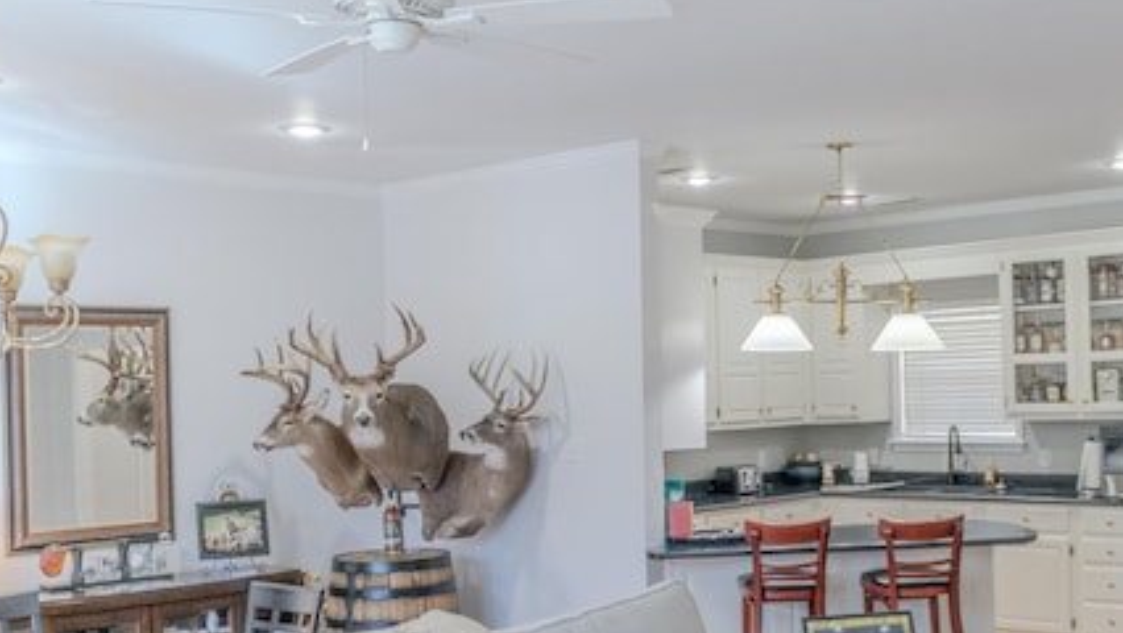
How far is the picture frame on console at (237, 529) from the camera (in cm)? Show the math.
Edges: (196, 529), (269, 529)
Physical span ≈ 32.5 cm
Apparent span = 269 - 196 = 73 px
Focal length ≈ 1360 px
Distance = focal length * physical span / apparent span = 1360 * 32.5 / 73 = 605.5 cm
